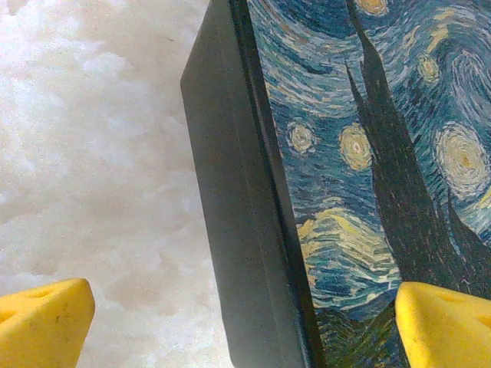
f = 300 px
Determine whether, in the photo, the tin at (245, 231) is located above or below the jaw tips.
Above
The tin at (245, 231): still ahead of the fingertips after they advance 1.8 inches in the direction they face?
No
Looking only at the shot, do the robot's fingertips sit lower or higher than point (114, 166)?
Lower
